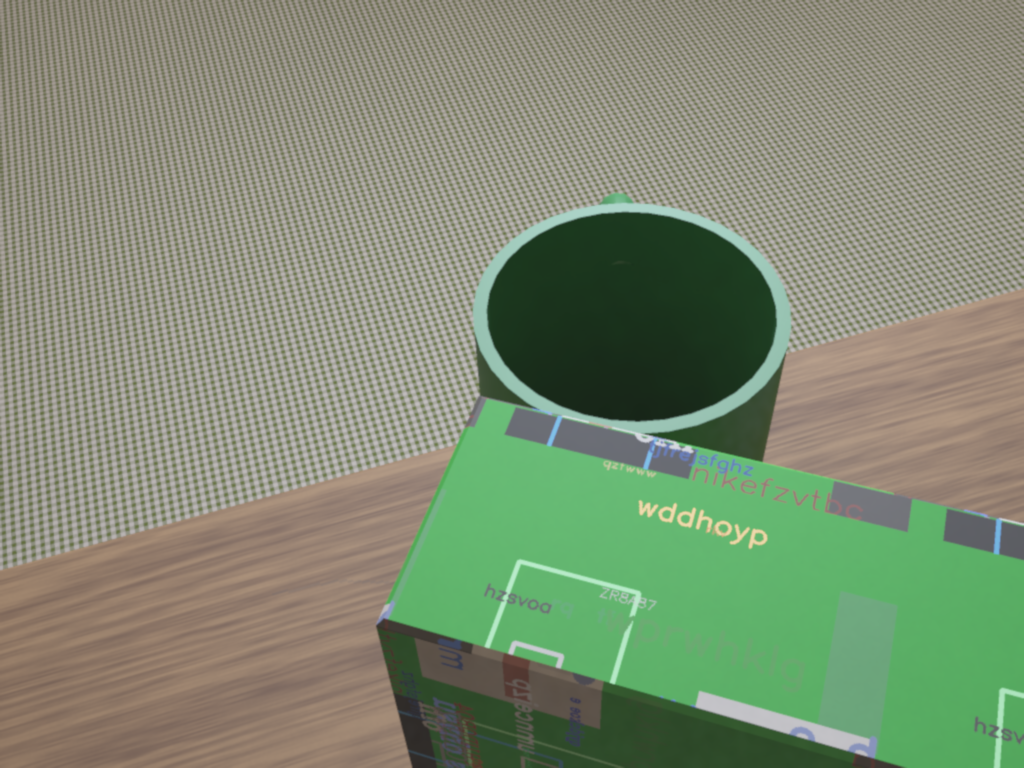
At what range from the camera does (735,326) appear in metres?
0.284

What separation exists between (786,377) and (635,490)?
0.245 meters

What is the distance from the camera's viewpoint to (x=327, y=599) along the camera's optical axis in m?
0.332

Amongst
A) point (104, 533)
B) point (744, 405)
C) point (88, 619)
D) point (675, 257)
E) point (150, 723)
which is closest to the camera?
point (744, 405)

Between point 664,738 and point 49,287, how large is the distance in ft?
4.535

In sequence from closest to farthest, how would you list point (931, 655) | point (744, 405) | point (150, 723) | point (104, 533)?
point (931, 655) → point (744, 405) → point (150, 723) → point (104, 533)

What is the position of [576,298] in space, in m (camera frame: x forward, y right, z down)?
(0.297, 0.016, -0.022)

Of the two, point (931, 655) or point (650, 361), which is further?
point (650, 361)

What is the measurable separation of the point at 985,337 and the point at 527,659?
0.302 metres

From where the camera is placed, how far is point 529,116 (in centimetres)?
156.4

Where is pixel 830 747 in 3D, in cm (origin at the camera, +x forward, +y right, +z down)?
(12.4, 3.4, 3.8)

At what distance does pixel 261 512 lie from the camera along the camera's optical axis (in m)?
0.352

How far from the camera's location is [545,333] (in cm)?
30.1

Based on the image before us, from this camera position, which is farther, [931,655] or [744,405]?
[744,405]

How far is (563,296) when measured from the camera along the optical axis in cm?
29.4

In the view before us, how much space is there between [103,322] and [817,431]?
3.724 ft

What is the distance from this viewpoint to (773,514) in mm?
143

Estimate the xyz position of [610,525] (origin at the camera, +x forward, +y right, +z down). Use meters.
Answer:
(0.142, 0.012, 0.017)

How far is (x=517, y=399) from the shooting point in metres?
0.243

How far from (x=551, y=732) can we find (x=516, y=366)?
0.163 m

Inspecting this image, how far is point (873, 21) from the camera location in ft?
5.502

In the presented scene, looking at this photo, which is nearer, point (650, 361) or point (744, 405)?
point (744, 405)

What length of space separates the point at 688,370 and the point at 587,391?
0.031 m
